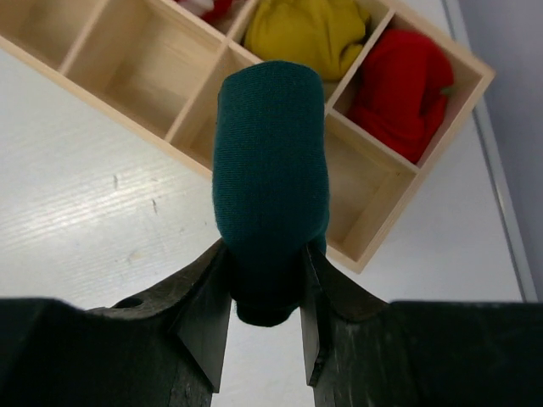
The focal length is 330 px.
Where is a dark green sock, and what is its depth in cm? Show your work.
Location: (270, 173)
Opposite edges: (271, 62), (271, 325)
Apparent size = 325 - 62 = 263 px
Physical size ~ 10.1 cm
Distance from the camera = focal length * physical size / apparent size = 330 * 10.1 / 263 = 12.7 cm
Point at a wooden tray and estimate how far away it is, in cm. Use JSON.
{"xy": [144, 61], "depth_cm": 25.1}
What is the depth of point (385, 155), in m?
0.227
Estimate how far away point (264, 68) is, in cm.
12.2
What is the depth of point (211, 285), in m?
0.104
